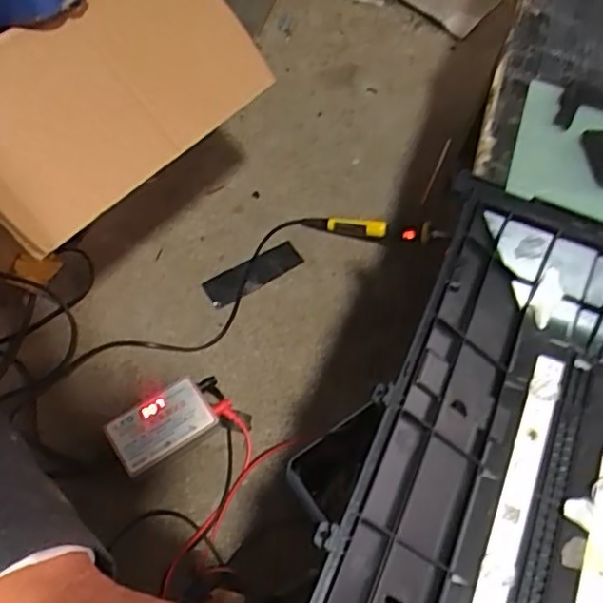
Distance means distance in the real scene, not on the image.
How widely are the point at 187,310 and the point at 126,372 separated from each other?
0.299 feet

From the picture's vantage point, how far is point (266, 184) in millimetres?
772

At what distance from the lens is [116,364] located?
0.65 metres

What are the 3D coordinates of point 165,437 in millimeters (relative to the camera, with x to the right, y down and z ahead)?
(-126, 127, 584)

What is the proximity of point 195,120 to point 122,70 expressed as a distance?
0.06 metres

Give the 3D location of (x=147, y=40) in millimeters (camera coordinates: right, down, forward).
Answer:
(-109, -186, 448)

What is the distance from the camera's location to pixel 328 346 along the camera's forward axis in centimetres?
68.3

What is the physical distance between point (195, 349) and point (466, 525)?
406 mm

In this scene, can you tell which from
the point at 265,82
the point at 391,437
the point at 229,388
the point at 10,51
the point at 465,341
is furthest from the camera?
the point at 229,388

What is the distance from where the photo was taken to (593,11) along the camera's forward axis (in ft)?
1.72

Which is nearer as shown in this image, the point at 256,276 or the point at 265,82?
the point at 265,82

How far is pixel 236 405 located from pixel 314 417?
80 mm

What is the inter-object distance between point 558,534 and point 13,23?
1.516 feet

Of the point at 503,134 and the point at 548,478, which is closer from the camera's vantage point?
the point at 548,478

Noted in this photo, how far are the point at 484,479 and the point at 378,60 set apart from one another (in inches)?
28.33

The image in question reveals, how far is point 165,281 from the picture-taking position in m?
0.70

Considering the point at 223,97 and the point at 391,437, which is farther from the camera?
the point at 223,97

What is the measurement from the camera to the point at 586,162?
0.43m

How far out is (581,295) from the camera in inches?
14.69

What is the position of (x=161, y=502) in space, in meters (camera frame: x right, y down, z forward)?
(-0.131, 0.188, 0.590)

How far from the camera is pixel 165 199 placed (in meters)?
0.74

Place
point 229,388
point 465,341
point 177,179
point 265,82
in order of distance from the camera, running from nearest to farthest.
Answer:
point 465,341 → point 265,82 → point 229,388 → point 177,179

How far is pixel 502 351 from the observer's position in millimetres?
357
